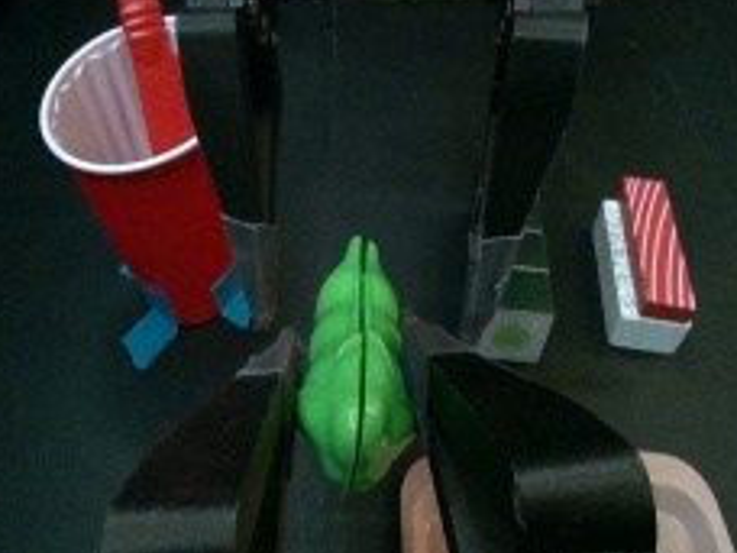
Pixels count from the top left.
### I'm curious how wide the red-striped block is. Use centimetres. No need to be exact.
3 centimetres

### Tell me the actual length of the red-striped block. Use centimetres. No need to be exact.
9 centimetres

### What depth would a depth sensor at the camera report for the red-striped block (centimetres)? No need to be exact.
33 centimetres

